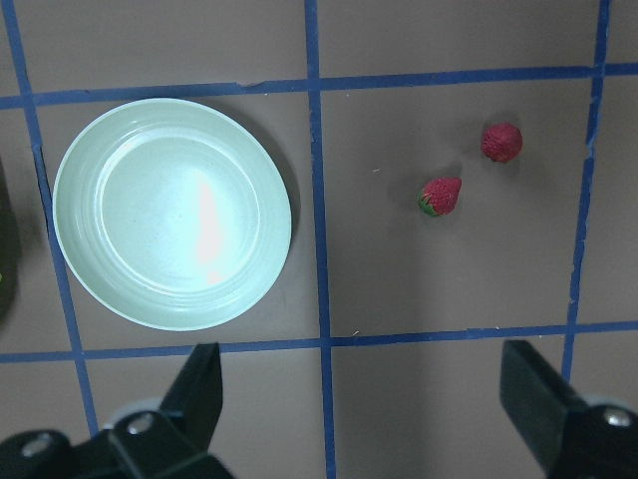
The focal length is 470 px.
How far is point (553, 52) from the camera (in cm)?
38.7
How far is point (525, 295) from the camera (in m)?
0.449
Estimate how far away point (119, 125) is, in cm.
38.0
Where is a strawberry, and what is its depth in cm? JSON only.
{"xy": [440, 195], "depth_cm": 39.2}
